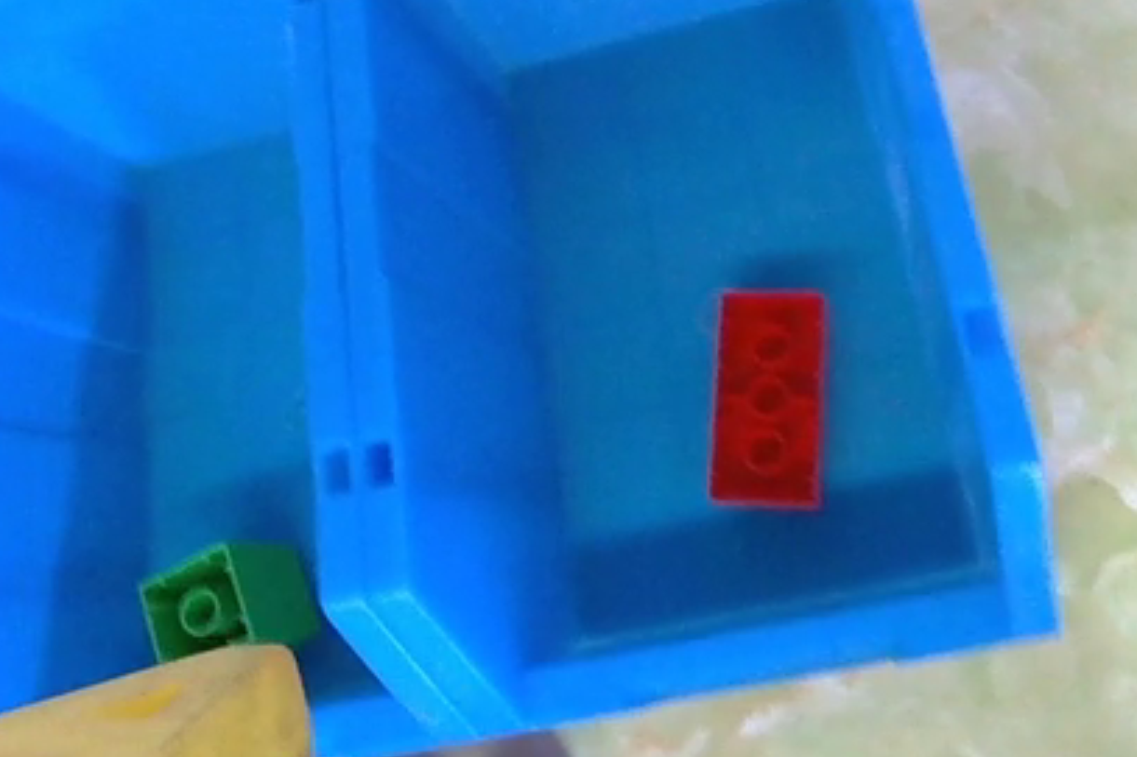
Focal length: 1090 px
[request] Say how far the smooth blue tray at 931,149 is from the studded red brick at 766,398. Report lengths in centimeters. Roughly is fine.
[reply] Estimated: 11 centimeters.
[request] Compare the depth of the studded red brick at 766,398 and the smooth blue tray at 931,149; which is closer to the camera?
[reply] The smooth blue tray, by the look of it.
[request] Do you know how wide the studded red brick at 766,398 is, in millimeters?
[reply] Roughly 34 millimeters.
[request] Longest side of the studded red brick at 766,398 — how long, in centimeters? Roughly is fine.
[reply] It measures roughly 6 centimeters.
